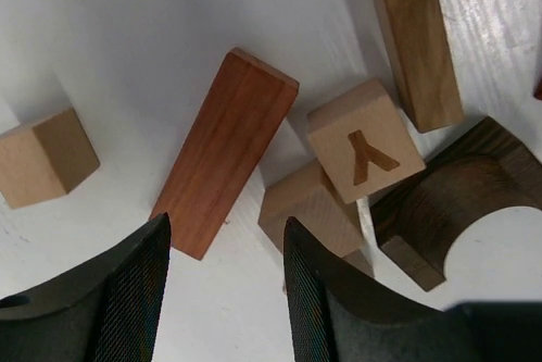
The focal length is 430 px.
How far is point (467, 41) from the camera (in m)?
0.150
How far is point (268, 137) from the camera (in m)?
0.163
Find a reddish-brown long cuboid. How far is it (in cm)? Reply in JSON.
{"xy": [224, 152], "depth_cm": 16.8}
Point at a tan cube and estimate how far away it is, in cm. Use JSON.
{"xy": [38, 157], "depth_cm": 16.5}
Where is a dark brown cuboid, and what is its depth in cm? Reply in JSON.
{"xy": [416, 26], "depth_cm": 12.6}
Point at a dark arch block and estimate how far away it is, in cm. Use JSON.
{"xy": [466, 197], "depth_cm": 16.0}
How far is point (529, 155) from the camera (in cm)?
14.4
